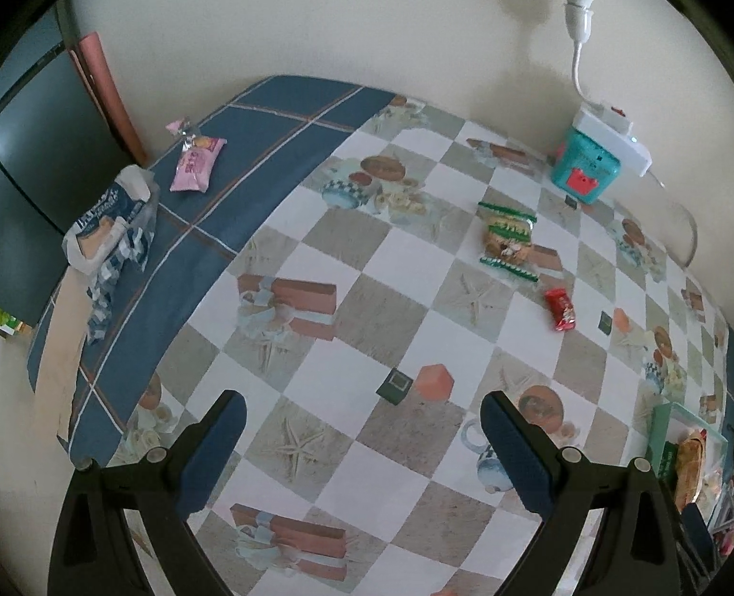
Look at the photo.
Query: Which is further off, the surface at (490, 140) or the surface at (261, 435)?
Result: The surface at (490, 140).
Query: What depth would a depth sensor at the camera report for the surface at (425, 129) (m)? Round it.
Result: About 0.35 m.
Query: Estimate the camera's range to the surface at (393, 437). Use m. Round it.
Result: About 0.20 m.
